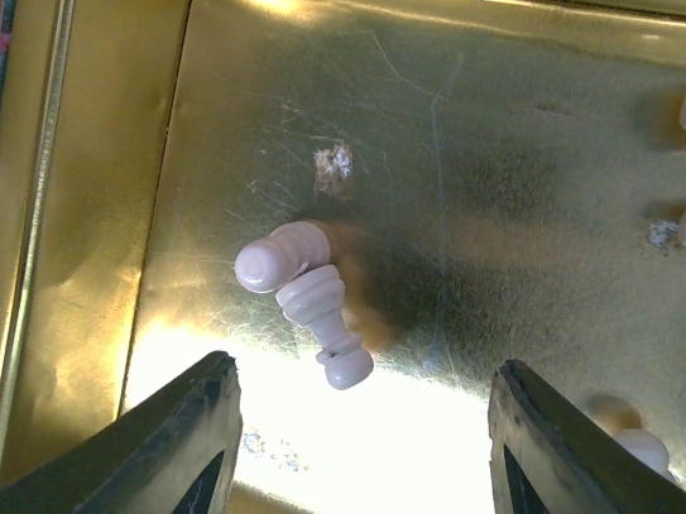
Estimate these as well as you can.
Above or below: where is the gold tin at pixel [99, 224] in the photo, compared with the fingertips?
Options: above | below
above
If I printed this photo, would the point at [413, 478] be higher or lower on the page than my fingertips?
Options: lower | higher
lower
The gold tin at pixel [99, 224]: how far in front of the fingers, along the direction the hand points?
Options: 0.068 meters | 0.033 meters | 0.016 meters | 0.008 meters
0.033 meters
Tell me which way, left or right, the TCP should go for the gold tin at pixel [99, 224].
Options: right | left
left
